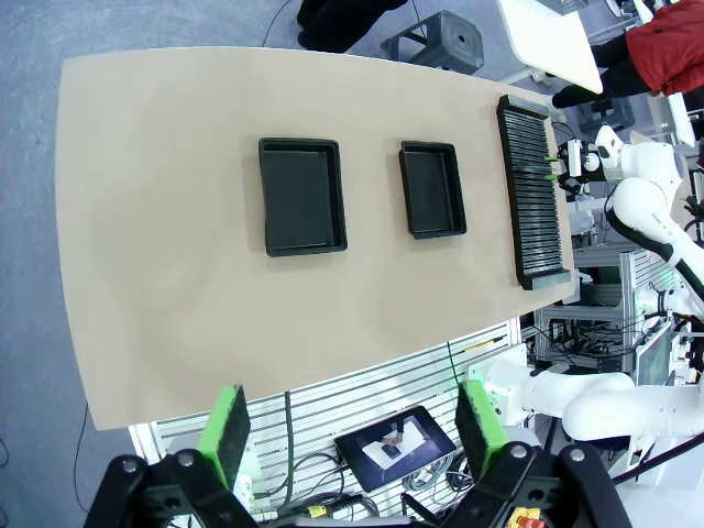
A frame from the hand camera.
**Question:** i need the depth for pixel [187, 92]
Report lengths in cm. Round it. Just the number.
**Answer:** 56

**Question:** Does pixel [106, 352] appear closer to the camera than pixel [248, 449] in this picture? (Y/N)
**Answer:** Y

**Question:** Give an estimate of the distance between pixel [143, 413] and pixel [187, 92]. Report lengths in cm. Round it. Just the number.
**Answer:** 51

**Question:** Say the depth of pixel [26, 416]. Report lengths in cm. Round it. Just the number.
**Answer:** 104

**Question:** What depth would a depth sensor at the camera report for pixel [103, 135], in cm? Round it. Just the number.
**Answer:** 50

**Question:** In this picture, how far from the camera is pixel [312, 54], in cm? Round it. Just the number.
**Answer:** 67

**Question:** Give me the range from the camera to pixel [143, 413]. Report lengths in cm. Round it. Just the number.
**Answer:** 52

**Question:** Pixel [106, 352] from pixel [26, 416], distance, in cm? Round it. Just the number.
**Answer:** 110

